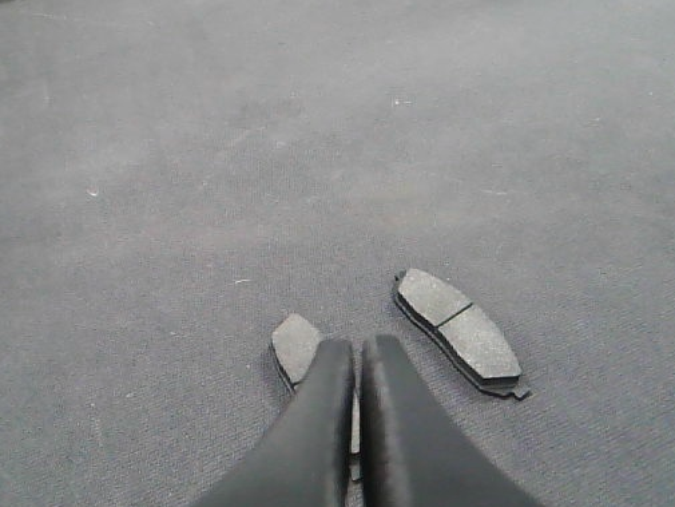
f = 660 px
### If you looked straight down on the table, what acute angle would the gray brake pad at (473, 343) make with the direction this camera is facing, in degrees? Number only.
30

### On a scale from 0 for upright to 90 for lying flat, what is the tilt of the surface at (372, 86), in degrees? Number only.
90

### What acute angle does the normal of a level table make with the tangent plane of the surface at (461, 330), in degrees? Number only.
89

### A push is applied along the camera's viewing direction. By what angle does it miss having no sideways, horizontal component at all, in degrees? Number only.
45

